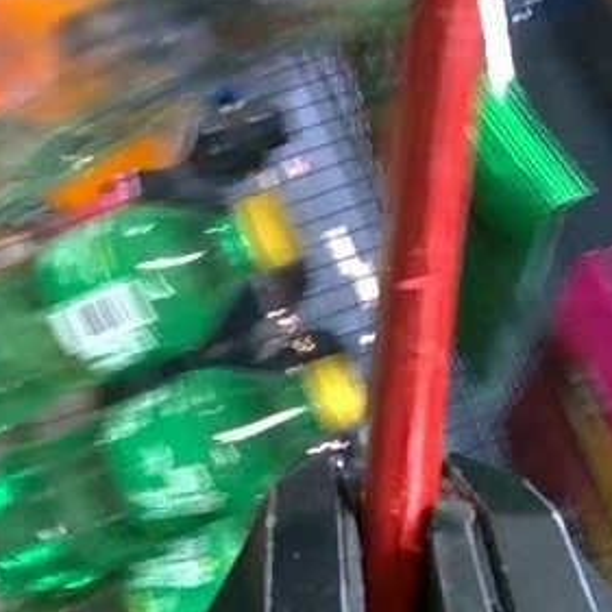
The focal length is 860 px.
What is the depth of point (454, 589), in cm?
7.1
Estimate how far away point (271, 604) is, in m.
0.069
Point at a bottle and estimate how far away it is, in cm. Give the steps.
Pixel: (72, 508)
Edge pixels: (137, 397), (196, 528)
Size in pixels = sqrt((196 - 137)^2 + (528 - 397)^2) = 144 px
True size: about 5.5 cm
Distance = focal length * true size / size in pixels = 860 * 5.5 / 144 = 32.8 cm
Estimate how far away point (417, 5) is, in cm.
8.1
